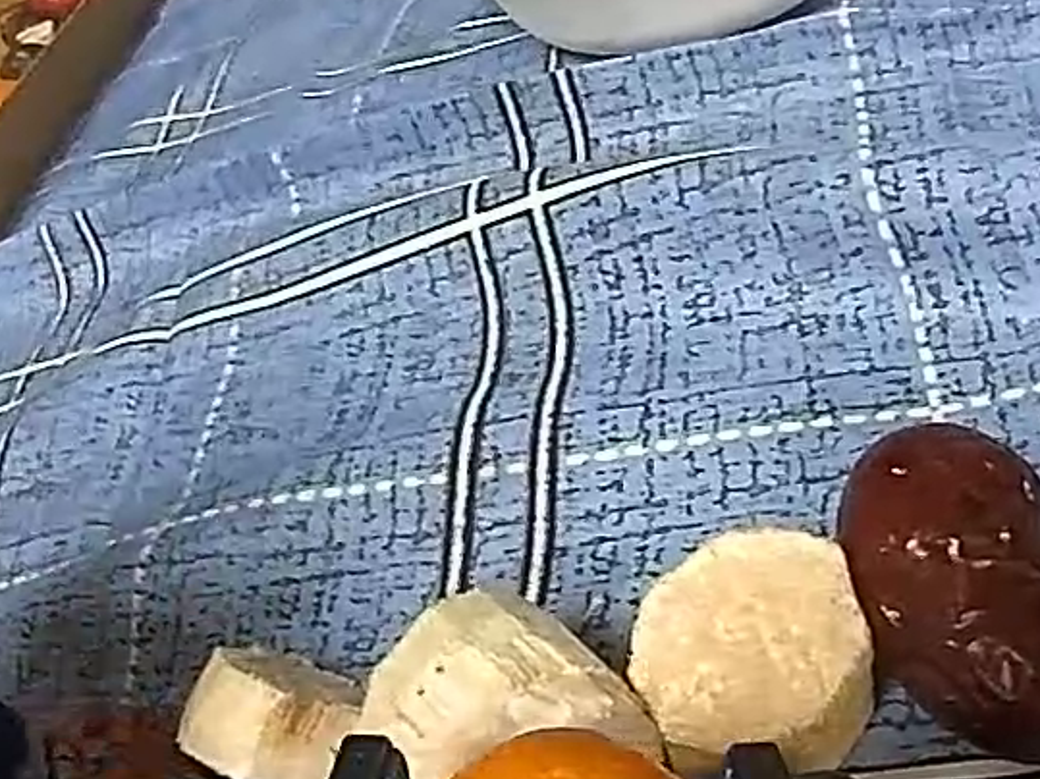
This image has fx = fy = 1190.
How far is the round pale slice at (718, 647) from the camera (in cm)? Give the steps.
Real size ≈ 3.3 cm
Opposite edges: (629, 647), (873, 647)
Size in pixels = 873 - 629 = 244 px
Distance = focal length * real size / size in pixels = 1190 * 3.3 / 244 = 16.1 cm
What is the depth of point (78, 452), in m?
0.282
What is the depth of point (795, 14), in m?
0.298
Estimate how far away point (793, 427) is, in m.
0.207
